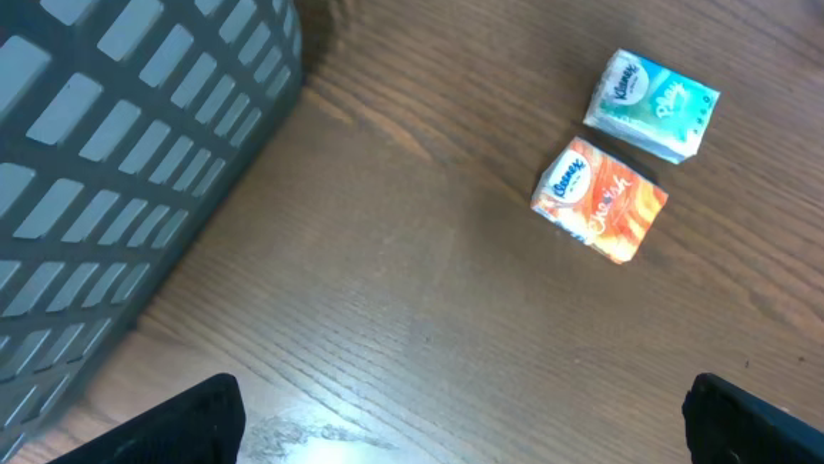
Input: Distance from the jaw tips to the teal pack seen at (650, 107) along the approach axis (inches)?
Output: 9.5 in
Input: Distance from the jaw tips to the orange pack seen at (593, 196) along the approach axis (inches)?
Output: 8.3 in
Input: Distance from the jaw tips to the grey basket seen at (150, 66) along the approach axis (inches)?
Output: 4.6 in
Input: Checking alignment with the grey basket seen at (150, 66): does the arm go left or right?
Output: Left
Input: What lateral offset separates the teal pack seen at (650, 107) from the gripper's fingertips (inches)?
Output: Right by 5.0 in
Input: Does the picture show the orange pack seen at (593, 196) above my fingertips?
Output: Yes
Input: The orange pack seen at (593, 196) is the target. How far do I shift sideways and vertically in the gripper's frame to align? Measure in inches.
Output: Right by 3.4 in, then down by 1.4 in
